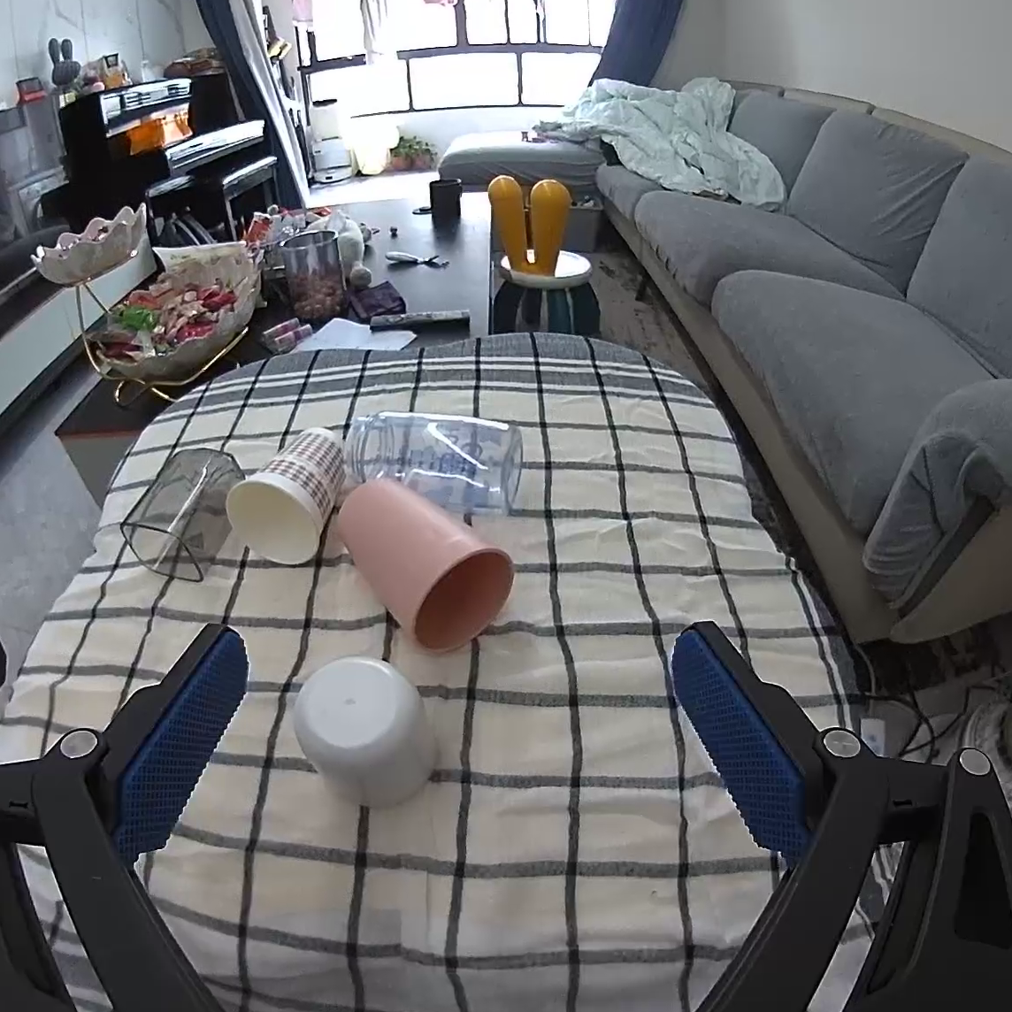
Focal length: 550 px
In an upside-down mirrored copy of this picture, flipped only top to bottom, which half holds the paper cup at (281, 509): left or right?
left
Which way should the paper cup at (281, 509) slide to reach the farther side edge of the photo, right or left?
right
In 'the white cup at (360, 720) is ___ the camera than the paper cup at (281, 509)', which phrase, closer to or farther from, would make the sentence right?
closer to
